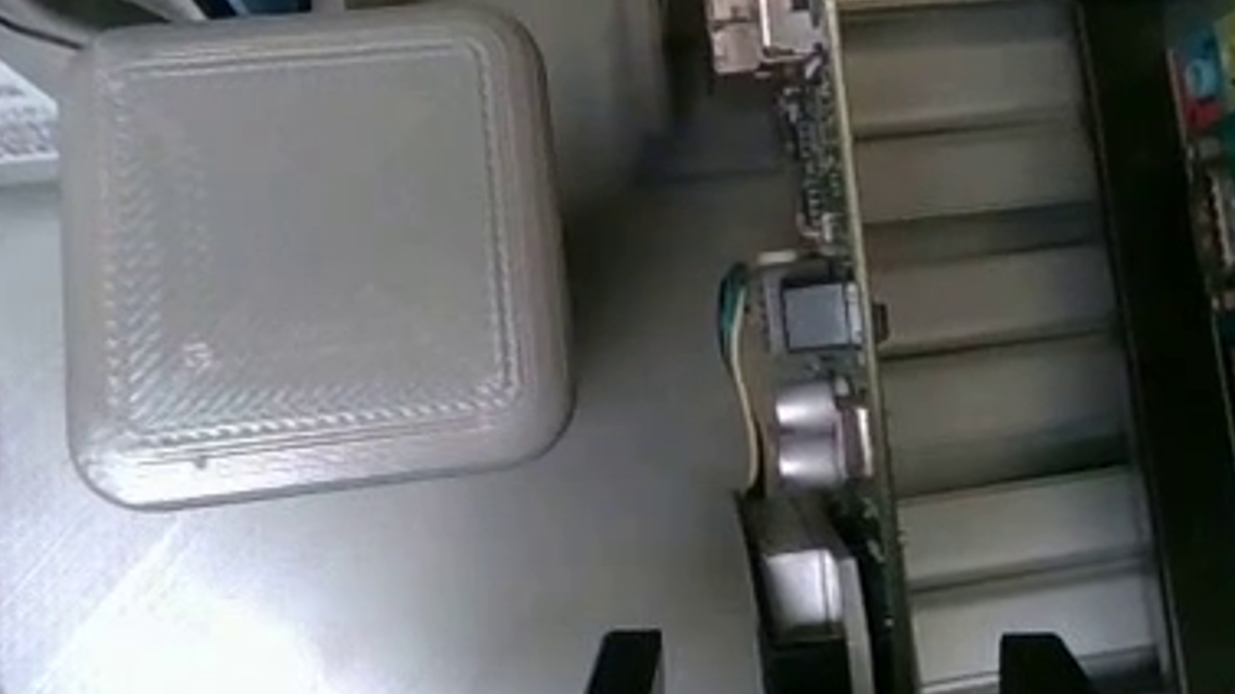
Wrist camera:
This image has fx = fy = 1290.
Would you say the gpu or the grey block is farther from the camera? The gpu
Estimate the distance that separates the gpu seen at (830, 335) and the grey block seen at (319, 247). 7.4 centimetres
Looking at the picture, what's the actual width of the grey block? 2.8 centimetres
